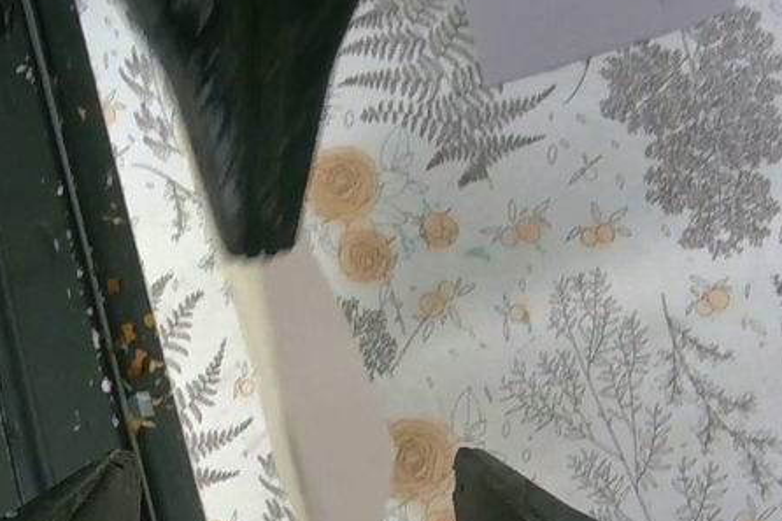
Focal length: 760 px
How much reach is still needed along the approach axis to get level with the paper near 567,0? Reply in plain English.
Measured along the approach axis, the fingertips are short of the paper near 567,0 by 0.308 m.
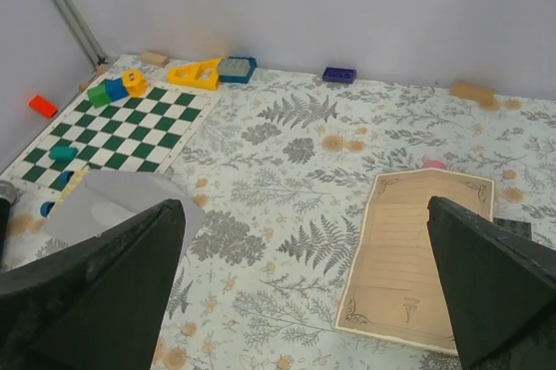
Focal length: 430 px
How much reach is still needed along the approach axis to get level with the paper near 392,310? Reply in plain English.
Measured along the approach axis, the fingertips are short of the paper near 392,310 by 0.113 m.
